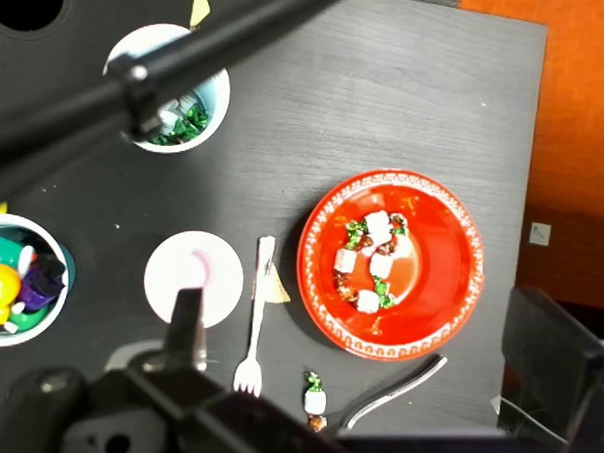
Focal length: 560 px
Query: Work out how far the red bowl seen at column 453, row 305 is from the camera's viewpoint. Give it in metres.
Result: Around 0.54 m
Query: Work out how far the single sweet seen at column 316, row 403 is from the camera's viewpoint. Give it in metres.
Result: Around 0.55 m
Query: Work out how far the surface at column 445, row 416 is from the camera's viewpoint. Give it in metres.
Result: Around 0.59 m
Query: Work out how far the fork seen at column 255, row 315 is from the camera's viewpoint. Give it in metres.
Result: Around 0.54 m
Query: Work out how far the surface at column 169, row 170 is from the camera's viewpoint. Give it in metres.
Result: Around 0.53 m
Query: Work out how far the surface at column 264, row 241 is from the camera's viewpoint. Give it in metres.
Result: Around 0.54 m
